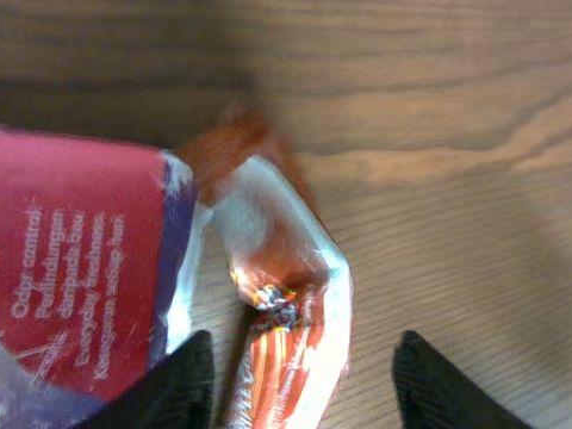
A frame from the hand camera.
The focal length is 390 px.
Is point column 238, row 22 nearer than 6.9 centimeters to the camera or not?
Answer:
No.
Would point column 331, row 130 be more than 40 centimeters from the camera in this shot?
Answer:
No.
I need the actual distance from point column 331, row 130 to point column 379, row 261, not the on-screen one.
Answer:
Around 6.5 centimeters, point to point.
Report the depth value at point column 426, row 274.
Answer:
About 19.2 centimeters from the camera.
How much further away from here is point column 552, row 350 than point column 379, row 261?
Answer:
It's 5.0 centimeters farther away.
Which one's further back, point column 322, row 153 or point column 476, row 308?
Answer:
It would be point column 476, row 308.
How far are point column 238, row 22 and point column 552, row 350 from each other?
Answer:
25.8 centimeters or so.
